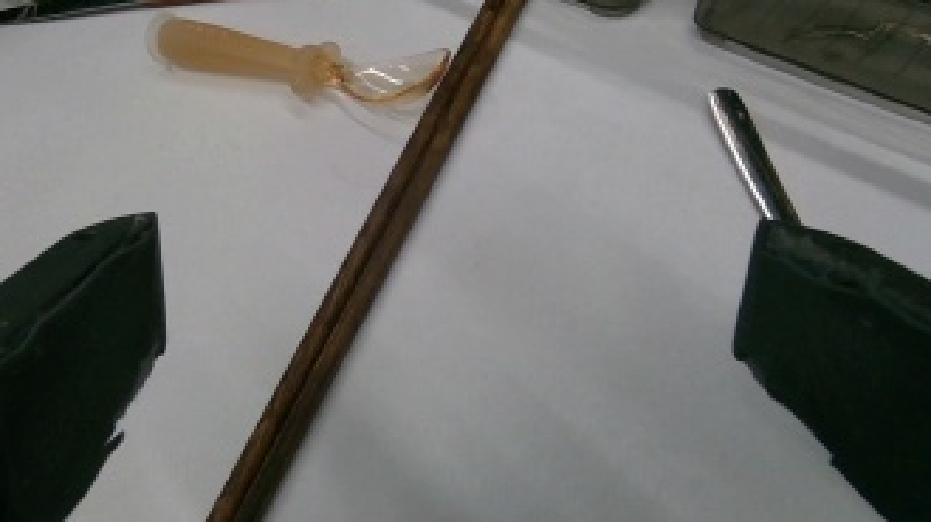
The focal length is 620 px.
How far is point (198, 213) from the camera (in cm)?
19.3
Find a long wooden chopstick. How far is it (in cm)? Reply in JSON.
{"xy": [246, 492], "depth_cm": 13.2}
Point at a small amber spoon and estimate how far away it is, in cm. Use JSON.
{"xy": [193, 43], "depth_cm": 23.6}
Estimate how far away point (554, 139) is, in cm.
18.6
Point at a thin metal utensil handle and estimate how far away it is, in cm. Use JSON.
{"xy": [740, 139], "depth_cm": 17.3}
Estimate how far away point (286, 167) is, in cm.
19.9
